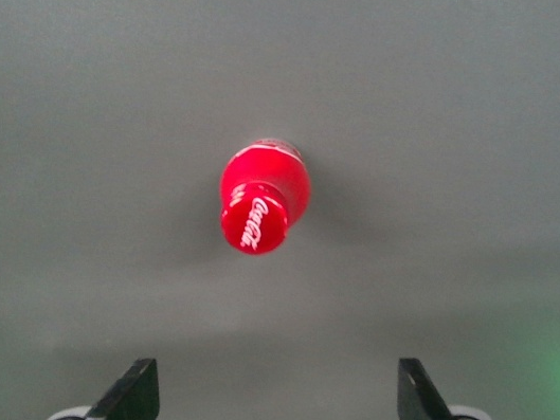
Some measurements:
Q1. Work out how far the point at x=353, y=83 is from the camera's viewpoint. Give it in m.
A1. 0.326

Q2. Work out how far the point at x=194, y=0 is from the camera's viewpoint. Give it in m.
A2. 0.314

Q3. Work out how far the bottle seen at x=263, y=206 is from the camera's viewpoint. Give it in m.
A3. 0.190

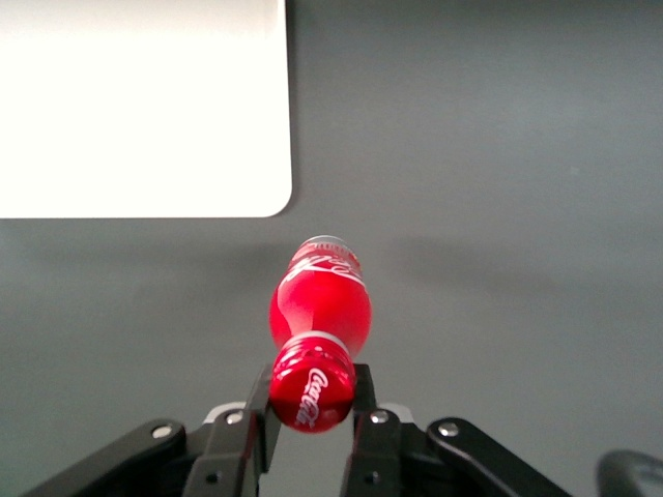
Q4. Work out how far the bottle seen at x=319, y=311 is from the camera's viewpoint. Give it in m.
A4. 0.166

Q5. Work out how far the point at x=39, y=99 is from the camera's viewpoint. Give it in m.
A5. 0.440

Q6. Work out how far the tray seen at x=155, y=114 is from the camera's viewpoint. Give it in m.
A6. 0.441

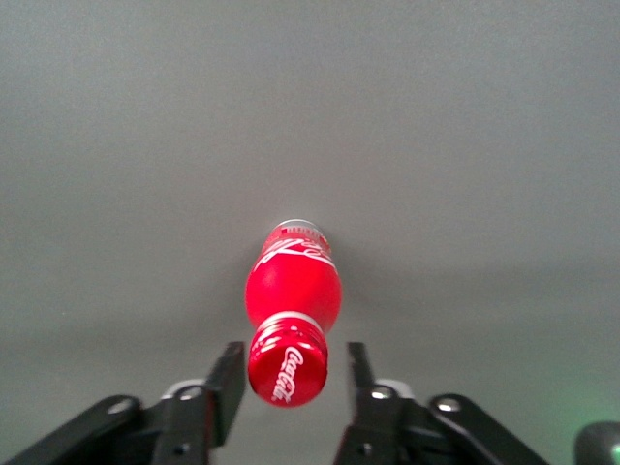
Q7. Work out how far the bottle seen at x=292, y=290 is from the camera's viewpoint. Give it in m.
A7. 0.167

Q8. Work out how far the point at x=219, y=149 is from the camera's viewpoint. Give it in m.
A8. 0.290

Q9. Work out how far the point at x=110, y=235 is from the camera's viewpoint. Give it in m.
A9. 0.298

